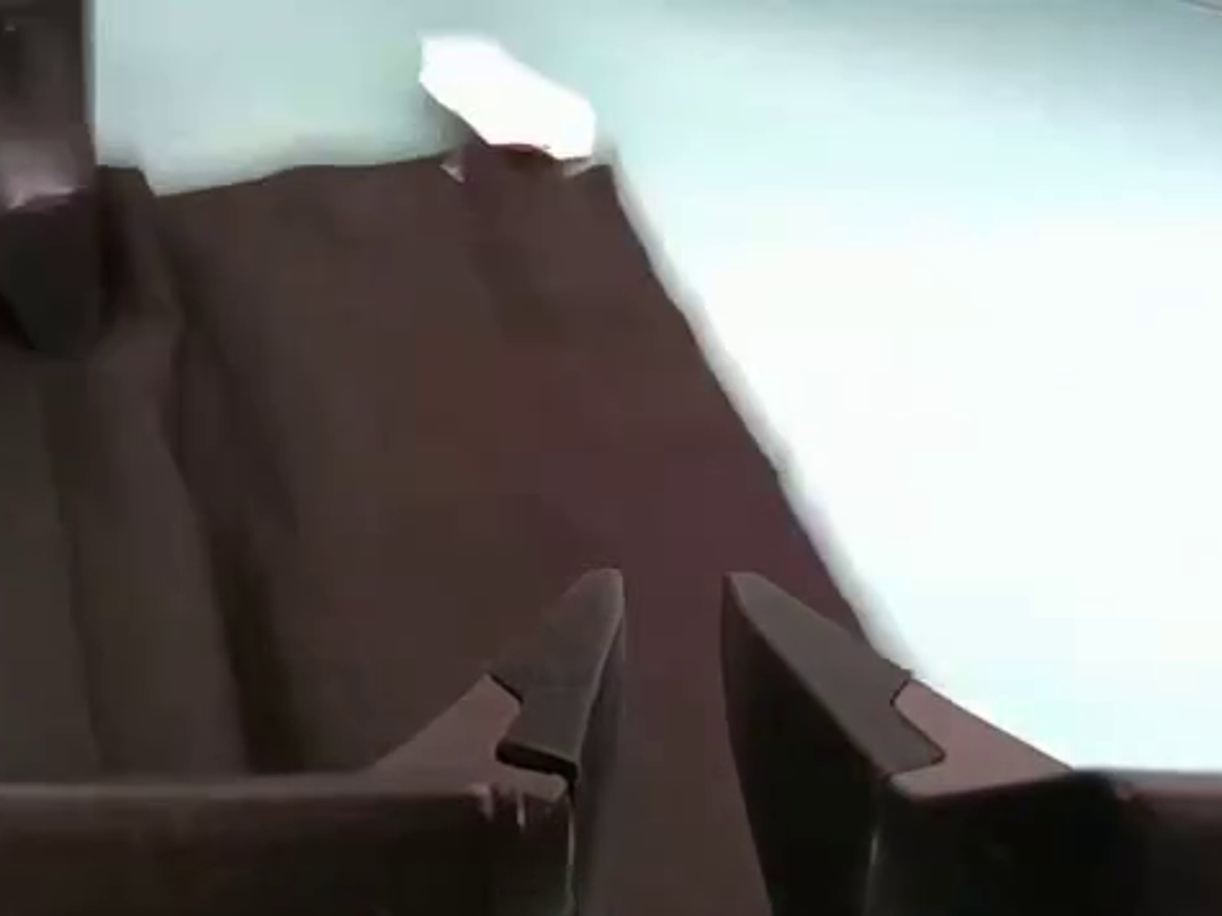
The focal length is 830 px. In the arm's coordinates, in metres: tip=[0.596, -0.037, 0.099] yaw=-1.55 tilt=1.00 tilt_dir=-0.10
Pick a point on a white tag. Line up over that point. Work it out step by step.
White tag: at (505, 104)
Spot straight below the gripper: (581, 777)
Offset right in the image ~ -0.033 m
Offset up in the image ~ 0.209 m
Image right, in the arm's axes = (cos(yaw), sin(yaw)) = (cos(-1.55), sin(-1.55)) = (0.021, -1.000)
Image up, in the arm's axes = (-sin(yaw), cos(yaw)) = (1.000, 0.021)
Move = offset right * image right + offset up * image up = -0.033 * (0.021, -1.000) + 0.209 * (1.000, 0.021) = (0.208, 0.037) m
Target = tip + move = (0.596, -0.037) + (0.208, 0.037) = (0.804, 0.000) m
Length of the move = sqrt(0.208**2 + 0.037**2) = 0.211 m
Lined up already (within 0.02 m)? 0.211 >= 0.02, so no
